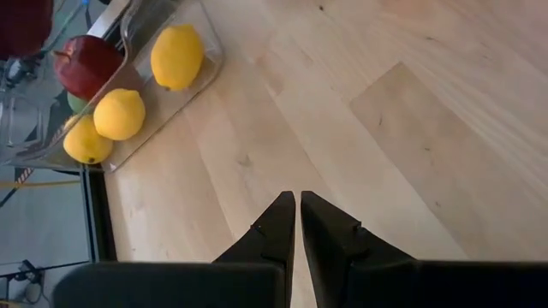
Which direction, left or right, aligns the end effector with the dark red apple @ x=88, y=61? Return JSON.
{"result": "left"}
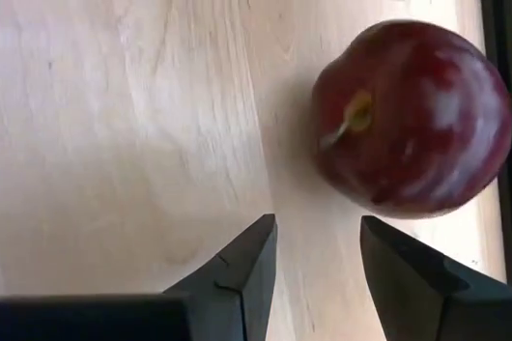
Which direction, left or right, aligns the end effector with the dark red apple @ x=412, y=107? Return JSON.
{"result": "right"}
